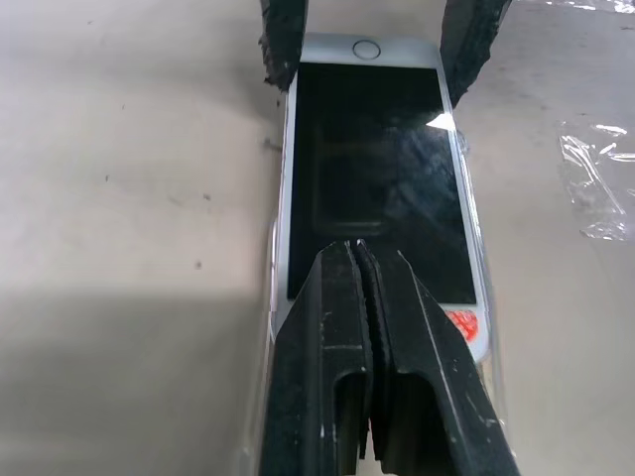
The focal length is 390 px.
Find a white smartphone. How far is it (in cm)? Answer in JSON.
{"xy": [375, 171], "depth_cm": 11.9}
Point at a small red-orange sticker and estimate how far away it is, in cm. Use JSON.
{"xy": [466, 321], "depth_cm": 9.6}
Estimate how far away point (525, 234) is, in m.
0.13
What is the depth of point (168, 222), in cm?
12.1
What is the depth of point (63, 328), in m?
0.11
